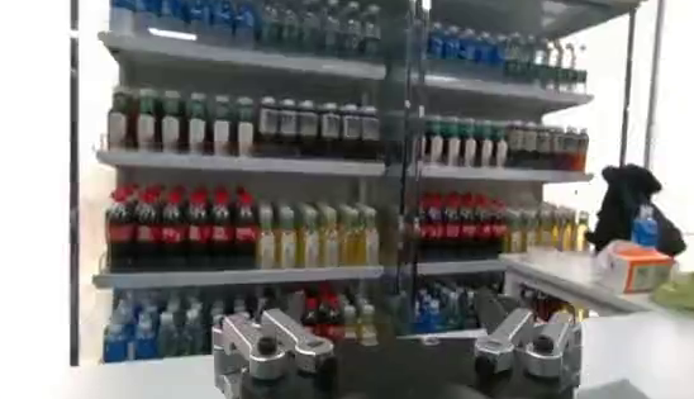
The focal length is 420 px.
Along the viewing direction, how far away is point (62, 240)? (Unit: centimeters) 176.0 centimeters, roughly.
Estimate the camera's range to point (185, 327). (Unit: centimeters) Somewhere near 130.2 centimeters.
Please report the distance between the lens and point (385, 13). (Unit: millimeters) Point (385, 13) sits about 1506 millimeters away.
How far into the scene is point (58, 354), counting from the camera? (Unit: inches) About 71.0 inches.
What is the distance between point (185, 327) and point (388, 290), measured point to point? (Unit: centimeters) approx 66.2 centimeters
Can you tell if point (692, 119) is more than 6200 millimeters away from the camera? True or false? False.
